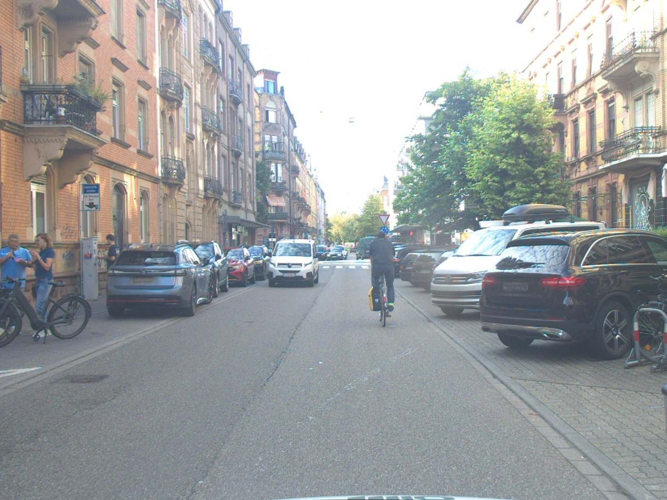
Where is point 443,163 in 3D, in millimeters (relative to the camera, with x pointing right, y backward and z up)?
(6493, -39571, 4896)

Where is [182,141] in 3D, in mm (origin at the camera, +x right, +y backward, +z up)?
(-7133, -32203, 4881)

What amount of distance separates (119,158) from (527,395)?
19.9 meters

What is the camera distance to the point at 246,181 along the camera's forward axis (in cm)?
5252

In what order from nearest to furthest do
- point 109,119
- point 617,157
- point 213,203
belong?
point 109,119 → point 617,157 → point 213,203

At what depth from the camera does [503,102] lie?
31.5m

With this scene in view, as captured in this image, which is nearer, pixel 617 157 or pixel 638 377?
pixel 638 377

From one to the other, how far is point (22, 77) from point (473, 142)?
26273 millimetres

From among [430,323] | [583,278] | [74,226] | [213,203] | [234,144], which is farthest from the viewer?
[234,144]

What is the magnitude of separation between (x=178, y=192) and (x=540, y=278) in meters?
24.9

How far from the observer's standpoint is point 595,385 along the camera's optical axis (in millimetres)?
7093

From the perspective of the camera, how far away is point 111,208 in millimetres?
22919

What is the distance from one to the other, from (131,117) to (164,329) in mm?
13305

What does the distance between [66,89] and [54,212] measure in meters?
3.42

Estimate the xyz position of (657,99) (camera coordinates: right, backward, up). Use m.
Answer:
(12.49, -25.36, 5.54)

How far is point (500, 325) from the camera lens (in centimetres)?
904

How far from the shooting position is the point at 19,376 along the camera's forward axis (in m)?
8.11

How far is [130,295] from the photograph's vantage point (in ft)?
46.3

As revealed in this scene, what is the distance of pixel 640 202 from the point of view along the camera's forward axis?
27666 millimetres

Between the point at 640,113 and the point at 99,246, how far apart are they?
2156cm

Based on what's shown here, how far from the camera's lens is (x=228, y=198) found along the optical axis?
44.8 m

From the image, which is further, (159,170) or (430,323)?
(159,170)

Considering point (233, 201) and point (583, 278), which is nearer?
point (583, 278)
